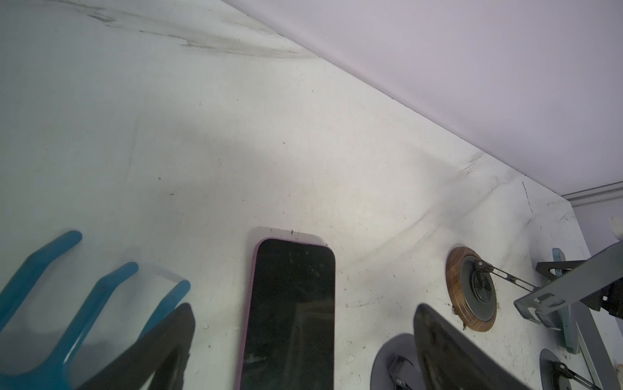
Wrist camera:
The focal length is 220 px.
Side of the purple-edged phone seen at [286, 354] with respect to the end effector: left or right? left
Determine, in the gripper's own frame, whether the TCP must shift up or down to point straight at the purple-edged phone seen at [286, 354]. down
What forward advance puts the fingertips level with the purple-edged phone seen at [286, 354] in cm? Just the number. 2.7
